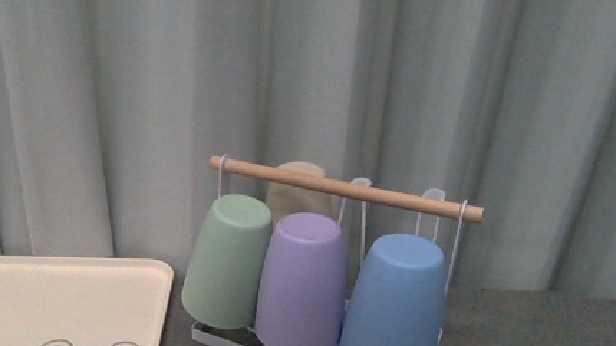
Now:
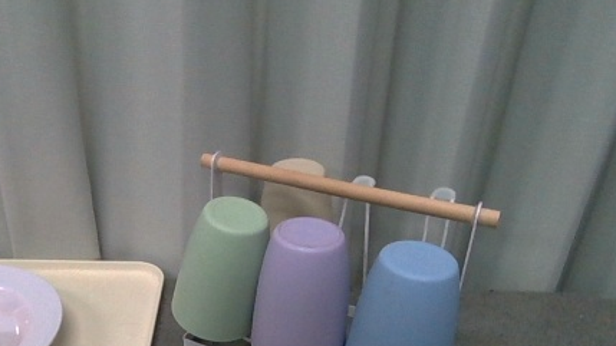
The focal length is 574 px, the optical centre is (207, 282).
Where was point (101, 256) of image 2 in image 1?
[114, 252]
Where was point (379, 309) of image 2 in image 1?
[372, 295]
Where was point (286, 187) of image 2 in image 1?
[289, 187]
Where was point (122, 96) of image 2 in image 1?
[137, 103]
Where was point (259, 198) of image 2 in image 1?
[263, 197]
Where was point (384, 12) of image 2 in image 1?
[380, 26]
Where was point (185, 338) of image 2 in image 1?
[194, 328]
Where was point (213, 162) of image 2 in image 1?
[221, 164]
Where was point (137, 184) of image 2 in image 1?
[149, 185]
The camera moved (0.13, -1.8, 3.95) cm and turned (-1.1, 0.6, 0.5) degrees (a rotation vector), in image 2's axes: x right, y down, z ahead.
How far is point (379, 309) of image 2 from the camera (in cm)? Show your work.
Same point in image 1: (372, 295)
Lens distortion: small
Corrected for the turn = (372, 295) rotated by (1.1, -0.6, -0.5) degrees = (366, 283)
Shift in y = 283 - 309 = -26 px
Pixels from centre = 283 - 282 = 1 px
Depth = (focal length * move down - pixels from centre * move ahead) / shift = (574 * (-1.8) - 1 * 3.95) / (-26) = (-1033.2 - 3.95) / (-26) = -1037.15 / (-26) = 39.9 cm
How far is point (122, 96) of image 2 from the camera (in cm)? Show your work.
Same point in image 1: (137, 103)
Lens distortion: small
Corrected for the turn = (137, 103) rotated by (1.1, -0.6, -0.5) degrees = (129, 91)
Shift in x = 129 - 122 = 7 px, too small to triangulate
Depth: about 58.0 cm
